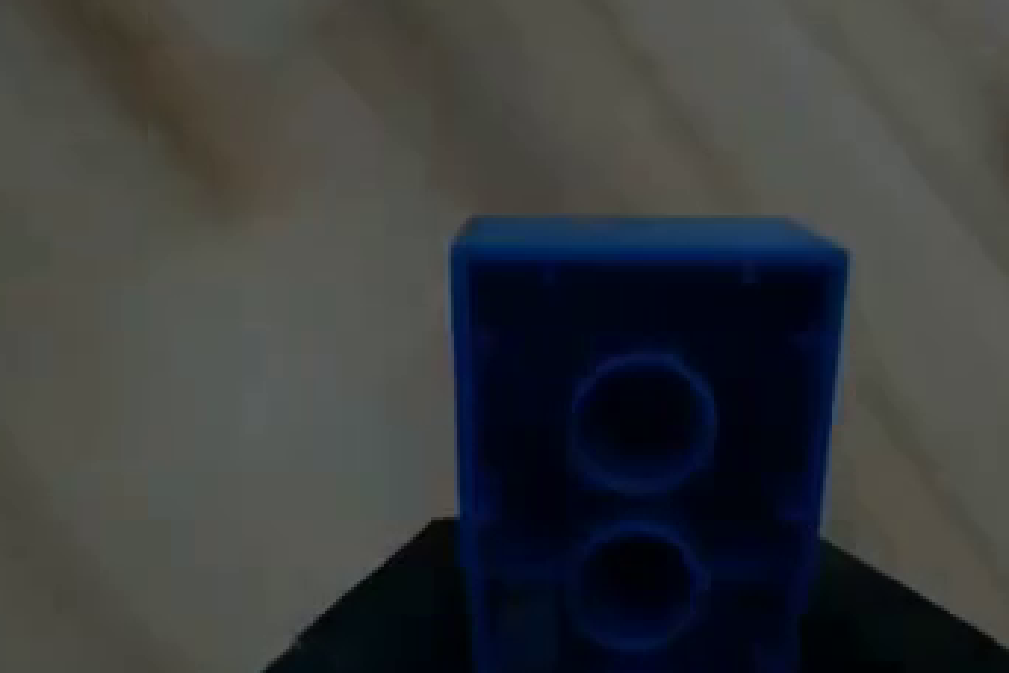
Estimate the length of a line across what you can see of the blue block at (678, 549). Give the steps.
Real size: about 3.0 cm
Endpoints: (461, 549), (815, 549)
Apparent size = 815 - 461 = 354 px
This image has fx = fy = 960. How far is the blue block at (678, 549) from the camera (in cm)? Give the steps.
Distance = focal length * real size / apparent size = 960 * 3.0 / 354 = 8.1 cm
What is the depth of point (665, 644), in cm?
8.3
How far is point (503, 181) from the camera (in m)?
0.201
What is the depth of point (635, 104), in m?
0.199
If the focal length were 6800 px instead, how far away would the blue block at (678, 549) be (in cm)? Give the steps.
Distance = focal length * real size / apparent size = 6800 * 3.0 / 354 = 57.6 cm
